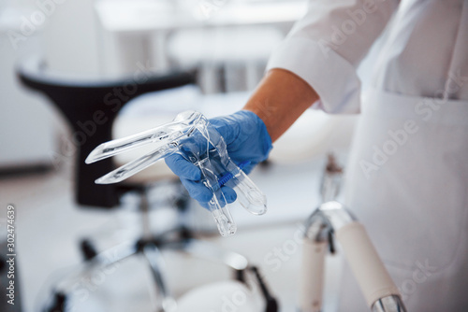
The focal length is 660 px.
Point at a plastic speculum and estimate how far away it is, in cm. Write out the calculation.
Pixel: (194, 150)
Edges: (104, 143), (265, 197)
Span in pixels = sqrt((265 - 104)^2 + (197 - 143)^2) = 170 px
True span ≈ 19.7 cm
Distance from the camera = focal length * true span / span in pixels = 660 * 19.7 / 170 = 76.5 cm
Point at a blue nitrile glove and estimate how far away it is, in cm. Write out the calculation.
Pixel: (239, 150)
Edges: (185, 187), (263, 122)
Span in pixels = sqrt((263 - 185)^2 + (187 - 122)^2) = 102 px
True span ≈ 13.2 cm
Distance from the camera = focal length * true span / span in pixels = 660 * 13.2 / 102 = 85.4 cm
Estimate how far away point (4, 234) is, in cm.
101.9
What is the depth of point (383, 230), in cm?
103.0
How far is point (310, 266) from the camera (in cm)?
89.7
